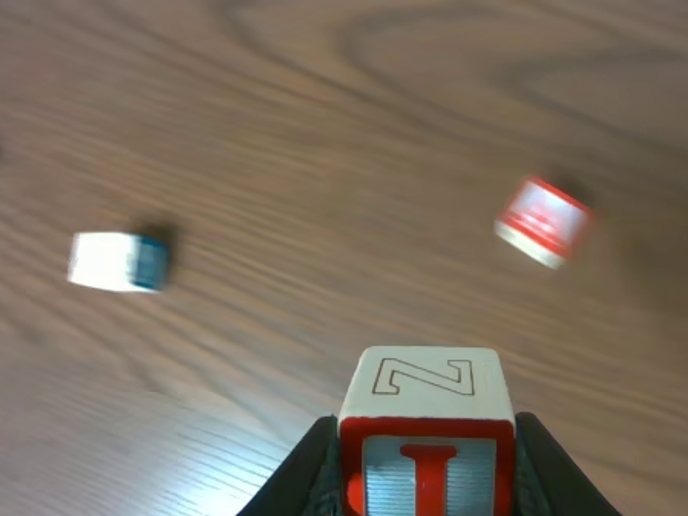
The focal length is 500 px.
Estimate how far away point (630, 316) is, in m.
0.268
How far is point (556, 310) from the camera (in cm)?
27.3
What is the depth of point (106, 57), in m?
0.334
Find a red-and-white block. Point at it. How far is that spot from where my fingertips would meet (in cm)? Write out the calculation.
Where the fingertips would meet: at (417, 455), depth: about 9.5 cm
Red-and-white block: at (428, 415), depth: about 8.0 cm
Ahead = object depth - fingertip depth = 8.0 - 9.5 = -1.5 cm
Right of the fingertips: about 0.2 cm
Down from the fingertips: about -1.2 cm
Total distance = sqrt(ahead^2 + right^2 + down^2) = sqrt((-1.5)^2 + 0.2^2 + (-1.2)^2) = 1.9 cm
